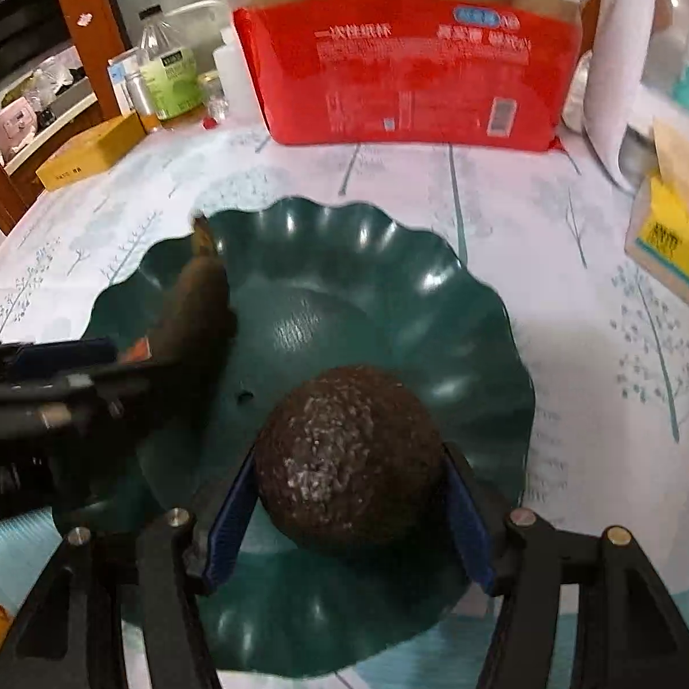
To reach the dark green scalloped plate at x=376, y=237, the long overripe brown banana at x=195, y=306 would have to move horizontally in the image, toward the right.
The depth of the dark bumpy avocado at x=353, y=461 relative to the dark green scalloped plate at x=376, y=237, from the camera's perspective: closer.
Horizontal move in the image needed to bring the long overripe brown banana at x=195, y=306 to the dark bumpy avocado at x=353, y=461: right.
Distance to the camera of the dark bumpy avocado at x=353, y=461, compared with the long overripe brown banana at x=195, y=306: closer.
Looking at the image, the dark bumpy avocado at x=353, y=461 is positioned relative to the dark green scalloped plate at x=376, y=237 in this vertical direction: down.
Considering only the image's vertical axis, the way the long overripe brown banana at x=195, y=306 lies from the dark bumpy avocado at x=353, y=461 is up.
